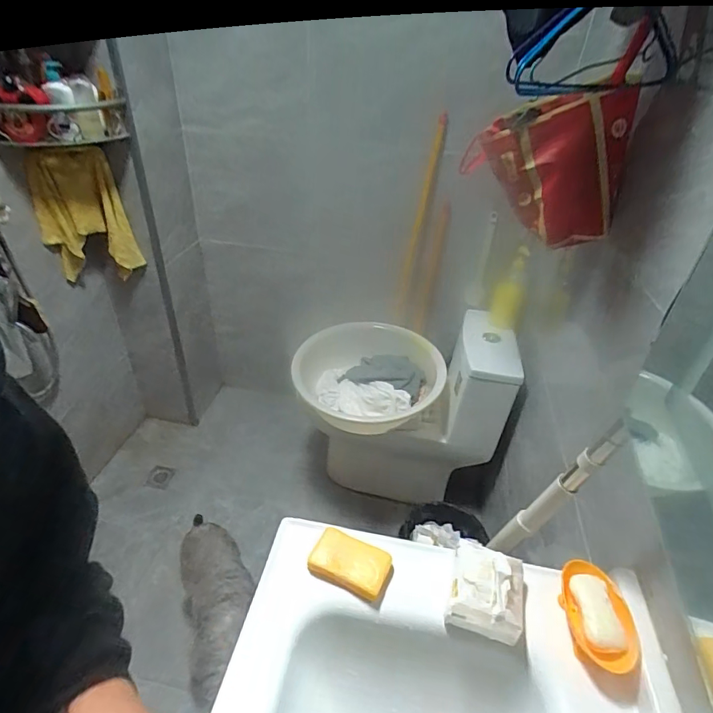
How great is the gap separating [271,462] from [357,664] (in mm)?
1166

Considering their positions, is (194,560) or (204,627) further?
(194,560)

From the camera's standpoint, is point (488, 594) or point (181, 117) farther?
point (181, 117)

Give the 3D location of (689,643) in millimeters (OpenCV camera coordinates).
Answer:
(378, 326, 514)

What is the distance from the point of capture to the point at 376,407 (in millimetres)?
1344

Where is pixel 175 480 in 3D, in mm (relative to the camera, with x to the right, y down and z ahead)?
(-651, 446, 1625)

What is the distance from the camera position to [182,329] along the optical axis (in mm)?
1865

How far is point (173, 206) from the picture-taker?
63.42 inches

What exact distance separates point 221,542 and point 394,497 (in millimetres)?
653

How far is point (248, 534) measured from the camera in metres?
1.48

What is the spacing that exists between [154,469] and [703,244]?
1.78m

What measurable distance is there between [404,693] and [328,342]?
108.1cm

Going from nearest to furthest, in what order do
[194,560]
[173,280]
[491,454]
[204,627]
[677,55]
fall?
[677,55], [204,627], [194,560], [491,454], [173,280]

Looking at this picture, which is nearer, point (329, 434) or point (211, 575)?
point (211, 575)

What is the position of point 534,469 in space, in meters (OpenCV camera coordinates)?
(0.483, 0.307, 1.225)

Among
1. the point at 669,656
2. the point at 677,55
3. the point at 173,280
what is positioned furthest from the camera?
the point at 173,280

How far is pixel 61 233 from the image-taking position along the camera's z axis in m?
1.34

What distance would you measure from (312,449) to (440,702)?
1181mm

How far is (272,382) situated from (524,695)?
1592mm

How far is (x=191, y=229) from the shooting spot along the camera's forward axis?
5.449 feet

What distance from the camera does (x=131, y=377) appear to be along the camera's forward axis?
5.514 feet

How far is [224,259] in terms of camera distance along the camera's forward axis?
173.3 cm

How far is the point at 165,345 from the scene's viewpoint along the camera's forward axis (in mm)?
1649
